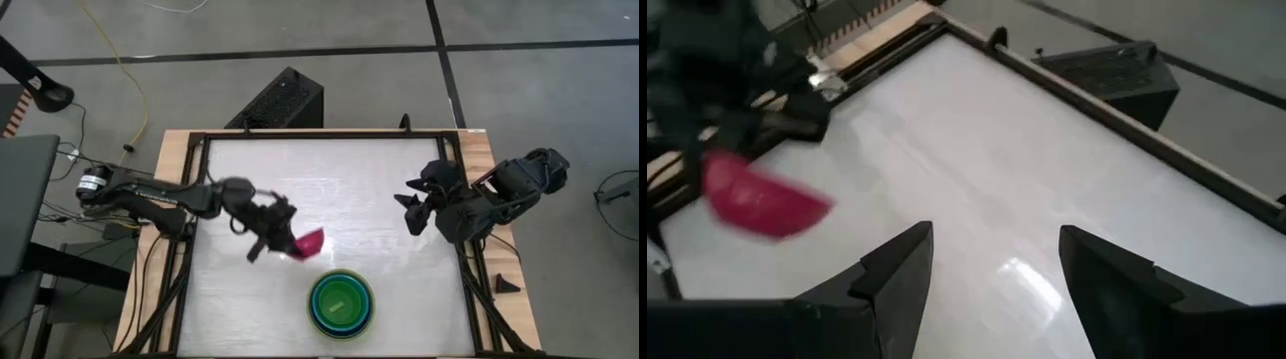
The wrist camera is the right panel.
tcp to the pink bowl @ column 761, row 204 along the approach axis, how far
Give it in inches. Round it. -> It's 5 inches.
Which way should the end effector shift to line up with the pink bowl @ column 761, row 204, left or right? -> That's left.
